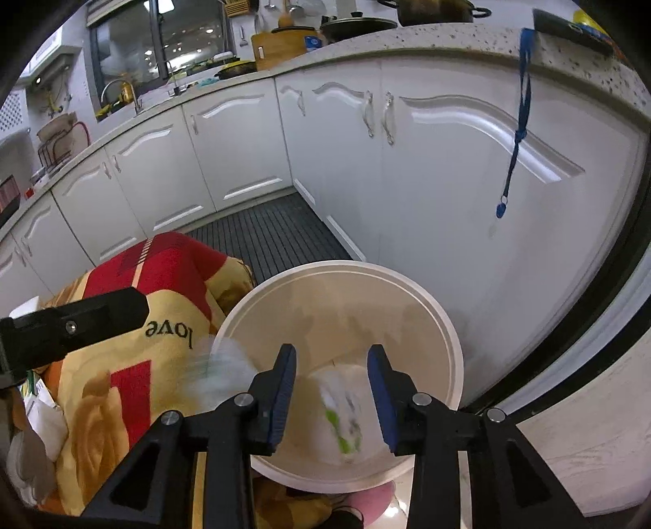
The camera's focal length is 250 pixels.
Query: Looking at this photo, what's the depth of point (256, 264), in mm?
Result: It's 1018 millimeters away.
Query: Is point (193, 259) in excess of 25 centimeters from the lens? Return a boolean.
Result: true
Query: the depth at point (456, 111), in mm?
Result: Close to 243 millimeters.
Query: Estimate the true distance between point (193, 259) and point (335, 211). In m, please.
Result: The distance is about 0.650 meters.
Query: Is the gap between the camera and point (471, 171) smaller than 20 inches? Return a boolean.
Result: true
